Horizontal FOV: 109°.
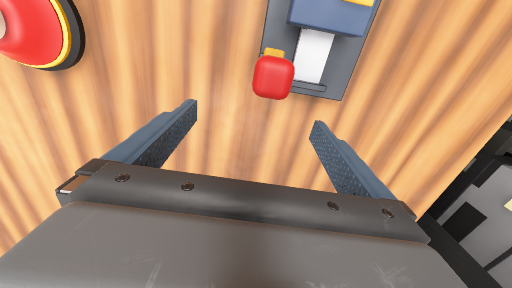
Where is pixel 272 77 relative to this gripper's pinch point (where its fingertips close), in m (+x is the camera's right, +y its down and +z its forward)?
(0.011, -0.017, -0.085)

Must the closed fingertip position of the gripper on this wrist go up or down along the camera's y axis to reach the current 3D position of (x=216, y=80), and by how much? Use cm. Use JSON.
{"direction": "up", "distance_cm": 5.9}

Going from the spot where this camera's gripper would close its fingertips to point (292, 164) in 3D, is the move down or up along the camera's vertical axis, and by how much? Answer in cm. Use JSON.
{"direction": "down", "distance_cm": 6.2}

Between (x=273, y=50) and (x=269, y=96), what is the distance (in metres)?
0.042

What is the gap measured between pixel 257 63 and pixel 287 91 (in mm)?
27

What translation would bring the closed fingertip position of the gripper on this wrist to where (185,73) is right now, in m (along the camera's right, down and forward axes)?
(-0.094, -0.067, 0.040)

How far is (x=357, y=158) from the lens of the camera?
14.0cm

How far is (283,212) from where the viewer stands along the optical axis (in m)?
0.068

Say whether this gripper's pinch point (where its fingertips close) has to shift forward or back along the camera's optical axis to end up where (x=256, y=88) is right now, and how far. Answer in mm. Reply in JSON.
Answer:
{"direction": "back", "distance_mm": 80}

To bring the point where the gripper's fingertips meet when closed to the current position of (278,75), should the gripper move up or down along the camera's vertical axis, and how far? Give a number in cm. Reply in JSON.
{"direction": "up", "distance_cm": 1.8}

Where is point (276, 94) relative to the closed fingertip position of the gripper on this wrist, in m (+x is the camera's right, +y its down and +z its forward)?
(0.014, -0.008, -0.079)

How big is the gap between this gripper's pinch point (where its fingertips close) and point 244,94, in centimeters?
7.0

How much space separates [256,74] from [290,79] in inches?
0.91

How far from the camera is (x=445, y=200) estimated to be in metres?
1.223

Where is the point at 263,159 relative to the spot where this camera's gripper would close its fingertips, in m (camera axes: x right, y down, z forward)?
(0.013, 0.053, 0.105)

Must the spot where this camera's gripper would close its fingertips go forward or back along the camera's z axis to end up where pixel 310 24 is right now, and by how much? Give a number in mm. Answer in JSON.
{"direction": "back", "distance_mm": 29}

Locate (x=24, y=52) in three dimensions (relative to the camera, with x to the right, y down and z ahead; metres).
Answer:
(-0.254, -0.100, 0.203)

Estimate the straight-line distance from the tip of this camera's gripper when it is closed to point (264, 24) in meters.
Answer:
0.109

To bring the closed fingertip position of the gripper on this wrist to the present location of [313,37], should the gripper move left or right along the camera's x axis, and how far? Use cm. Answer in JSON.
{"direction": "right", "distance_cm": 6.4}

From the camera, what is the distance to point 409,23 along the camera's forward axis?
0.715 feet
